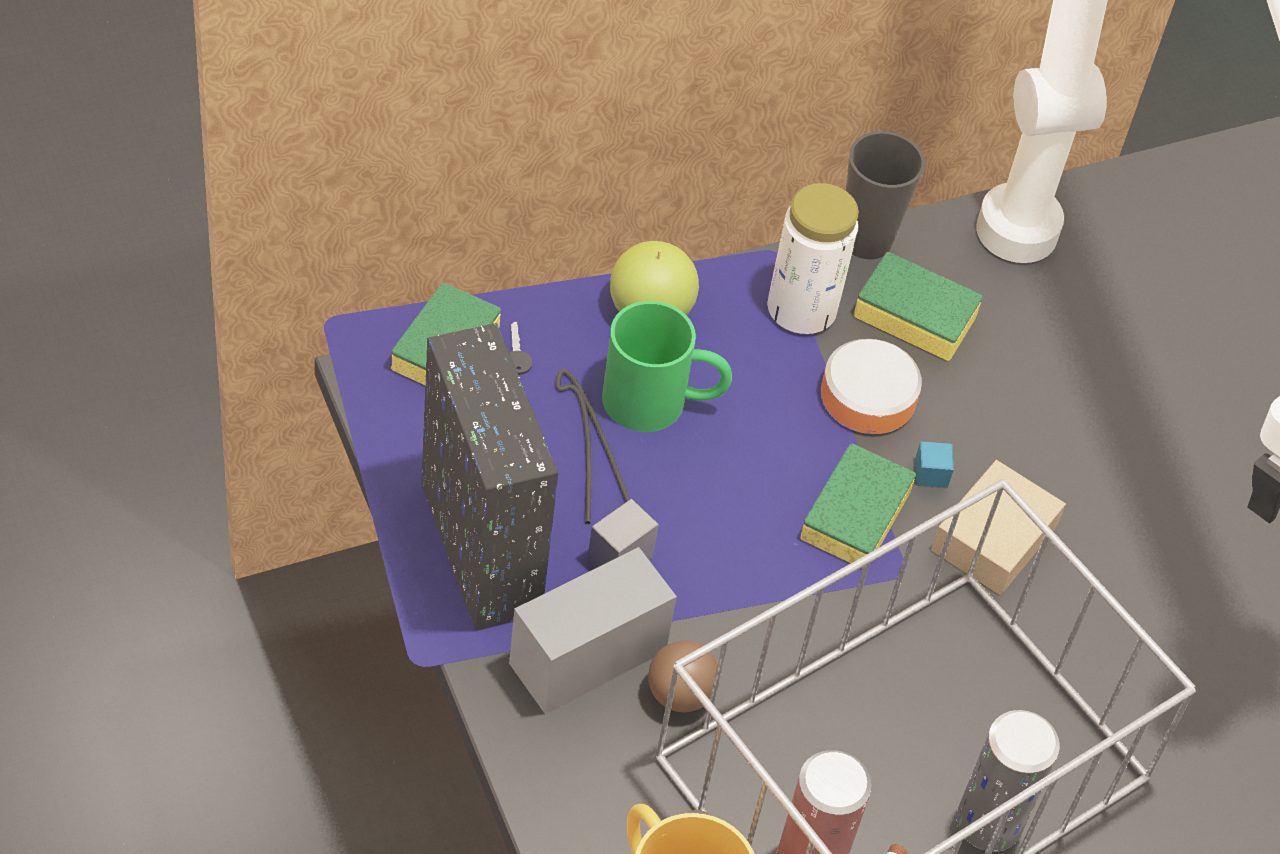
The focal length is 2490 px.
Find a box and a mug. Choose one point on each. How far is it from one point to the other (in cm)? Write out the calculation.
Box: at (486, 473), depth ≈ 186.7 cm
Mug: at (660, 382), depth ≈ 210.0 cm
Gap in the image plane ≈ 15.1 cm
Depth gap = 210.0 - 186.7 = 23.3 cm
Distance = sqrt(gap in the image plane^2 + depth gap^2) = sqrt(15.1^2 + 23.3^2) = 27.8 cm
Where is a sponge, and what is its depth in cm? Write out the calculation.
Position in the image: (917, 306)
Edge pixels: (866, 282), (968, 329)
Apparent size = sqrt((968 - 866)^2 + (329 - 282)^2) = 112 px
Physical size ≈ 10.1 cm
Distance from the camera = focal length * physical size / apparent size = 2490 * 10.1 / 112 = 224.5 cm
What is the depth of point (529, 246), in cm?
266.6
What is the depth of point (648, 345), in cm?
216.8
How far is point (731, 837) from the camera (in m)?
1.812
